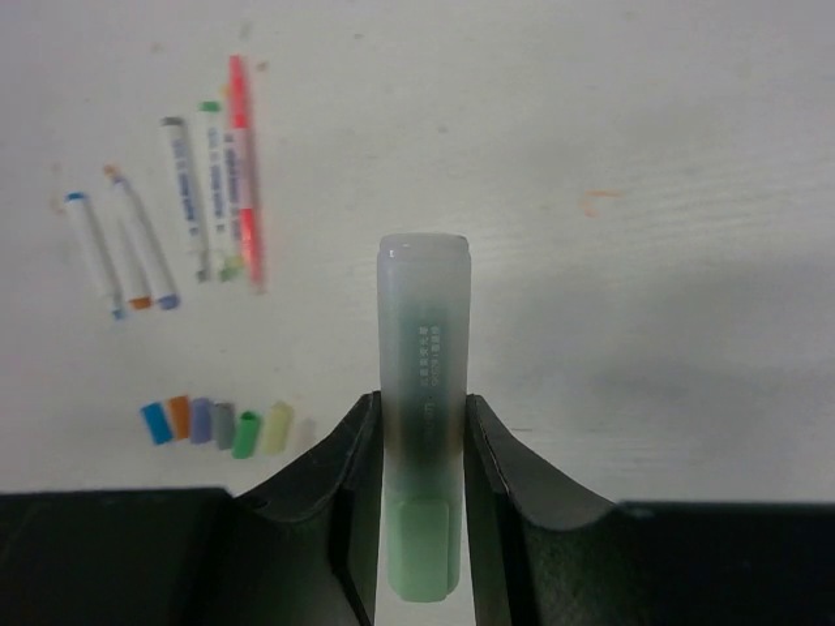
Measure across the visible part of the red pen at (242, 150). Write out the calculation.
True size ≈ 14.2 cm
Edge pixels: (235, 55), (254, 286)
Size in the image = √((254 - 235)² + (286 - 55)²) = 232 px
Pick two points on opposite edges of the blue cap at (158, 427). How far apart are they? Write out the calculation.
True size ≈ 3.1 cm
Edge pixels: (150, 405), (164, 443)
Size in the image = √((164 - 150)² + (443 - 405)²) = 40 px
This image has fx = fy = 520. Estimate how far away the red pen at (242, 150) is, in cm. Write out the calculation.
Depth = focal length × true size / size in the image = 520 × 14.2 / 232 = 31.8 cm
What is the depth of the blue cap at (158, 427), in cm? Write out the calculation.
Depth = focal length × true size / size in the image = 520 × 3.1 / 40 = 40.3 cm
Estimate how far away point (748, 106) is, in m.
0.18
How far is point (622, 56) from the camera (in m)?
0.20
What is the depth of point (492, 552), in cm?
8.0
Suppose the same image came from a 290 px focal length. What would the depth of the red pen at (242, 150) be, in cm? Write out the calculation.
Depth = focal length × true size / size in the image = 290 × 14.2 / 232 = 17.8 cm
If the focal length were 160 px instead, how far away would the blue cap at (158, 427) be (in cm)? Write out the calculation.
Depth = focal length × true size / size in the image = 160 × 3.1 / 40 = 12.4 cm
